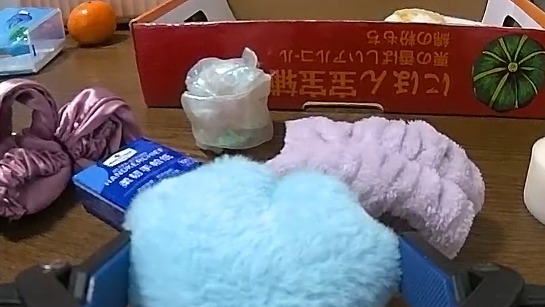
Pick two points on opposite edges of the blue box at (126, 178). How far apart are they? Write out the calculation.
True size ~ 5.7 cm
Edge pixels: (87, 210), (166, 146)
Size in the image = sqrt((166 - 87)**2 + (210 - 146)**2) = 102 px
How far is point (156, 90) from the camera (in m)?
0.394
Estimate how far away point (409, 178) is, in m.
0.195
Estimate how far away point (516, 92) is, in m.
0.337
